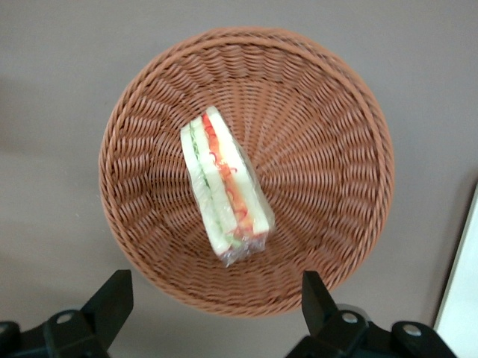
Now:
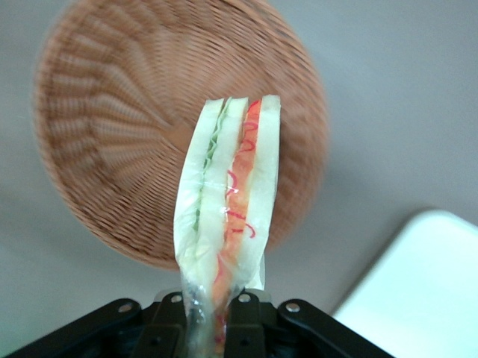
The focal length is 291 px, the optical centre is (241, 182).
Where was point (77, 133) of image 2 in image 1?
[141, 210]
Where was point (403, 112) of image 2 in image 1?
[431, 92]
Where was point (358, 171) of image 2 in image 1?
[411, 156]
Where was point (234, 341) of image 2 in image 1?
on the gripper
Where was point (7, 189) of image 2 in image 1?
[73, 295]
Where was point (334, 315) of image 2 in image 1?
[440, 305]
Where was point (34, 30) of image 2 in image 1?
[77, 130]
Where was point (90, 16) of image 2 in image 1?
[140, 96]
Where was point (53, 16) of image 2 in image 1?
[92, 112]
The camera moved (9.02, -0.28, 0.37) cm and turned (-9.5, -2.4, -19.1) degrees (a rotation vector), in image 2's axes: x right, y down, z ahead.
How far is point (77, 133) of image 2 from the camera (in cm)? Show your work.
Match in image 1: (141, 210)
Lens distortion: small
With the camera's turn undone = (141, 210) rotated by (9.5, 2.4, 19.1) degrees = (158, 130)
Parallax in x = 158 − 77 = 81 px
Pixels from centre = 158 − 241 = -83 px
Depth = (focal length × move right − pixels from centre × move ahead) / parallax = (291 × 9.02 − (-83) × 0.37) / 81 = (2624.82 − (-30.71)) / 81 = 2655.53 / 81 = 32.8 cm
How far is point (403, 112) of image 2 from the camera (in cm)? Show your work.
Match in image 1: (431, 92)
Lens distortion: small
With the camera's turn undone = (431, 92) rotated by (9.5, 2.4, 19.1) degrees = (488, 110)
Parallax in x = 488 − 403 = 85 px
Pixels from centre = 488 − 241 = 247 px
Depth = (focal length × move right − pixels from centre × move ahead) / parallax = (291 × 9.02 − 247 × 0.37) / 85 = (2624.82 − 91.39) / 85 = 2533.43 / 85 = 29.8 cm
